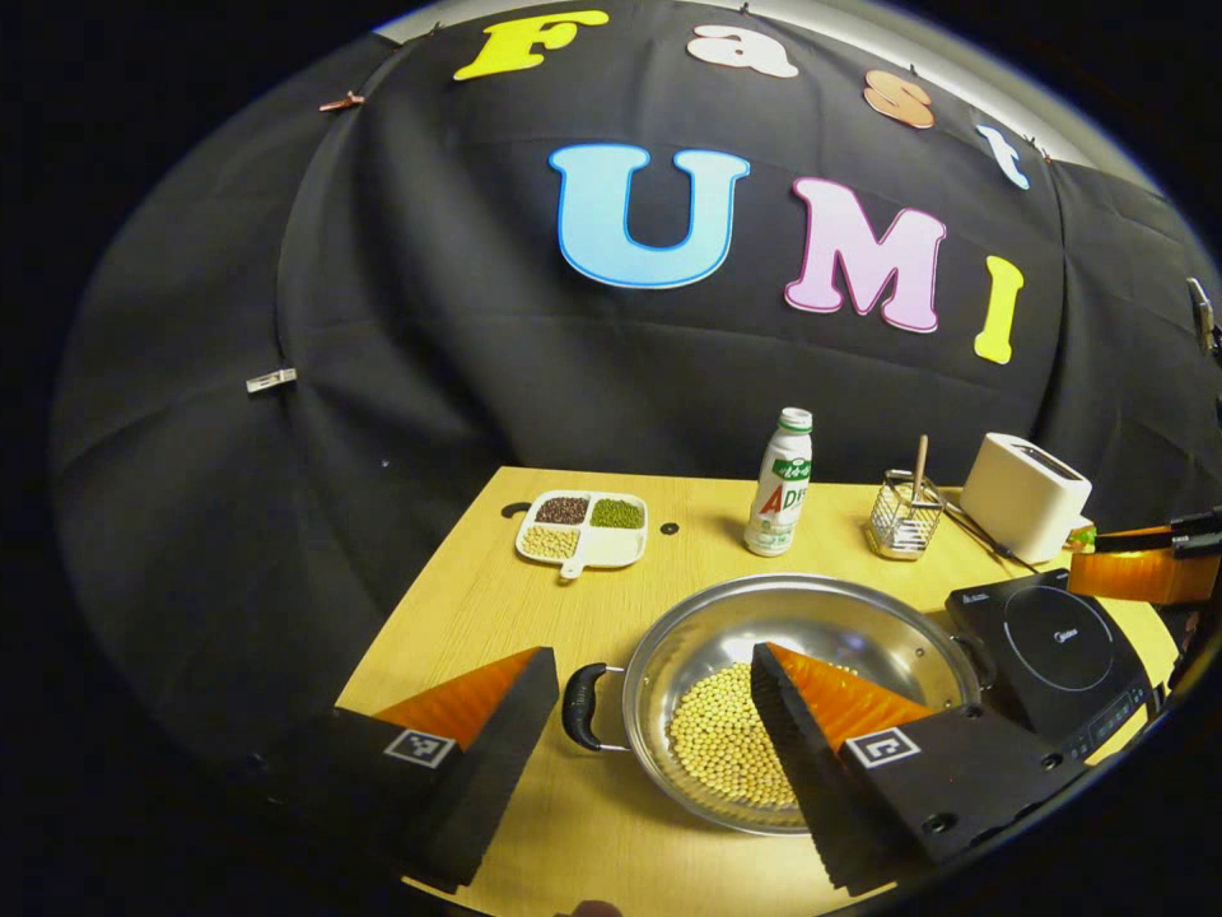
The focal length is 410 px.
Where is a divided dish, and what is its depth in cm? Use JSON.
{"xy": [584, 527], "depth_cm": 50.7}
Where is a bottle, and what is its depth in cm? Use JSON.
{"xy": [779, 484], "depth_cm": 46.2}
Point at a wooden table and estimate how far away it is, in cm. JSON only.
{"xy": [502, 610], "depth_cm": 38.1}
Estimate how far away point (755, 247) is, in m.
0.597
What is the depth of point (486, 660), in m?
0.316
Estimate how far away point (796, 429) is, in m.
0.444
